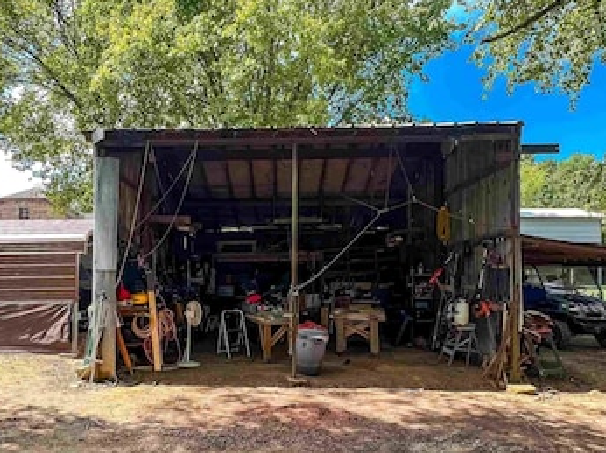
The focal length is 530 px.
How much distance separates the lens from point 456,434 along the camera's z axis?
4.64m

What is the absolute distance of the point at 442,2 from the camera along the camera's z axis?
1397cm

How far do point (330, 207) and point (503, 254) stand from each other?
4581mm

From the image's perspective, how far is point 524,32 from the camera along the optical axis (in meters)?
8.88

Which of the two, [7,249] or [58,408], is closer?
[58,408]

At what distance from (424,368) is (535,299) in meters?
4.27

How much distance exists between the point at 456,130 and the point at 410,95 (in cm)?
820

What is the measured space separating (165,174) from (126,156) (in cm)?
190

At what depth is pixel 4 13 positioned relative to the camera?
12.4 metres

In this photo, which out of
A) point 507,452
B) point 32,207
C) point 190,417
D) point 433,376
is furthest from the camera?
point 32,207

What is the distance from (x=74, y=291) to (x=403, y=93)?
9742 millimetres

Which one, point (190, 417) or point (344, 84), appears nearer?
point (190, 417)

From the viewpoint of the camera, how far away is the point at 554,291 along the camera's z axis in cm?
1182

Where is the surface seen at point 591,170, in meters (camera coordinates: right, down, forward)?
(5.38, -1.04, 10.62)

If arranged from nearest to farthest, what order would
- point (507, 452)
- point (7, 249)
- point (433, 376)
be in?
1. point (507, 452)
2. point (433, 376)
3. point (7, 249)

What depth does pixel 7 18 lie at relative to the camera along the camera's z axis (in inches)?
491

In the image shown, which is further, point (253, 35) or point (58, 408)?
point (253, 35)

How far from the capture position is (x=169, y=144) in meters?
6.85

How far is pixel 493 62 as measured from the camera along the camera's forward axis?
9710 mm

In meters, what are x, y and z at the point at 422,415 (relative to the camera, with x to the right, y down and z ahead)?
(1.14, 1.84, 5.25)

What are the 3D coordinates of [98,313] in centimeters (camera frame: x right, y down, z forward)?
(-263, 113, 658)

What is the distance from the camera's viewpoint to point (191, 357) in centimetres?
813

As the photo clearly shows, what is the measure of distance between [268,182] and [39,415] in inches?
245
